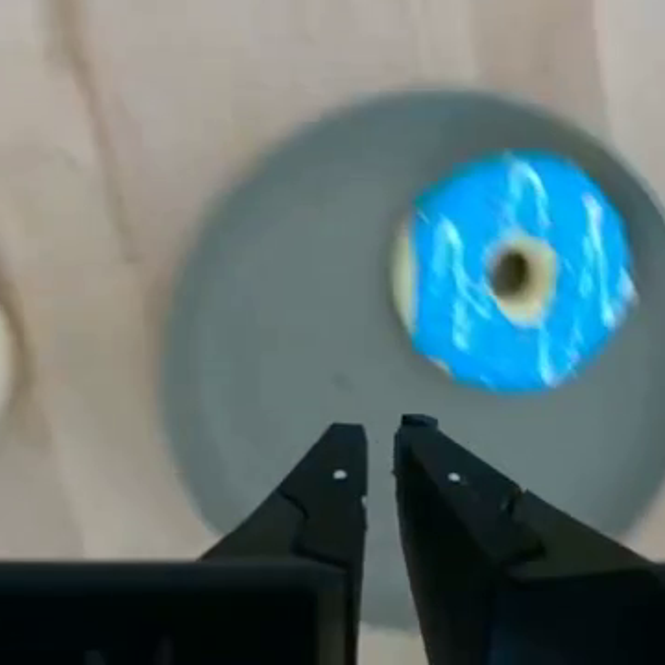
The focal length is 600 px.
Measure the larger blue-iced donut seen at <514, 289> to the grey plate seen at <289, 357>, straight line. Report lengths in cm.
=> I get 8.9 centimetres.
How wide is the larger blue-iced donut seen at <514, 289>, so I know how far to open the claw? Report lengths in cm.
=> Somewhere near 8.8 centimetres.
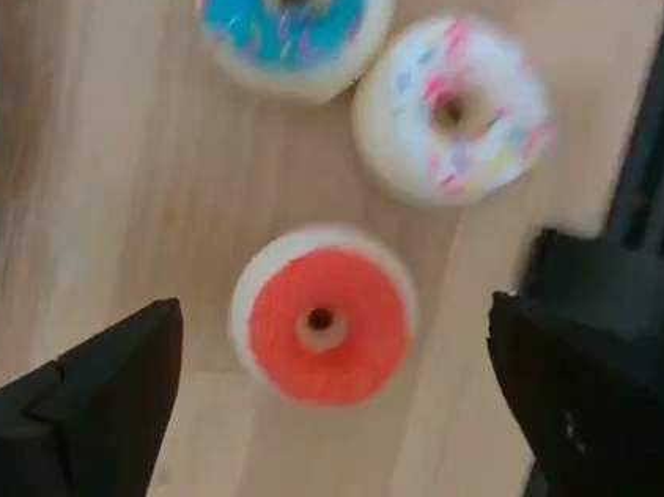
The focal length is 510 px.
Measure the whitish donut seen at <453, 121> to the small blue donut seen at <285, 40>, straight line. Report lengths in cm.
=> I get 5.0 centimetres.
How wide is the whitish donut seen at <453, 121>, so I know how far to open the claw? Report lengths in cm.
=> Somewhere near 4.7 centimetres.
